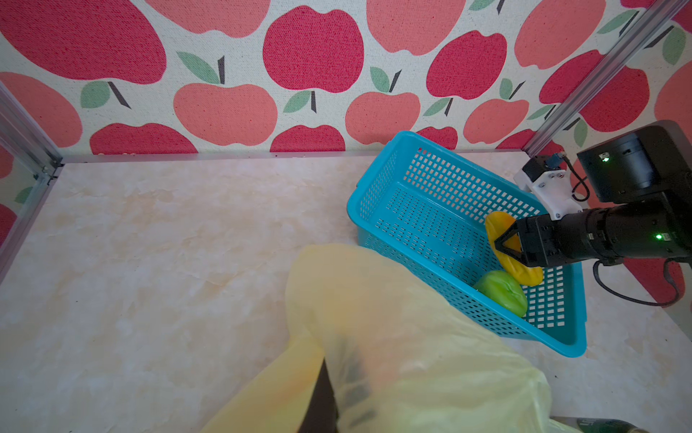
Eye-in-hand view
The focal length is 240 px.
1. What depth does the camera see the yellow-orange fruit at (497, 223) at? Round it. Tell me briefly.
Somewhere near 42cm.
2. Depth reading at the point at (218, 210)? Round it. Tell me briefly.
44cm, roughly.
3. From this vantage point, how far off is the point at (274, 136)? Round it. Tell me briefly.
About 55cm.
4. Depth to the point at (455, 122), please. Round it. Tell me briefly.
64cm.
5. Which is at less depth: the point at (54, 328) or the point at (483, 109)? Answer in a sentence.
The point at (54, 328) is closer to the camera.
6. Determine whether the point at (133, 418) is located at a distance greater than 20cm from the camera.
Yes
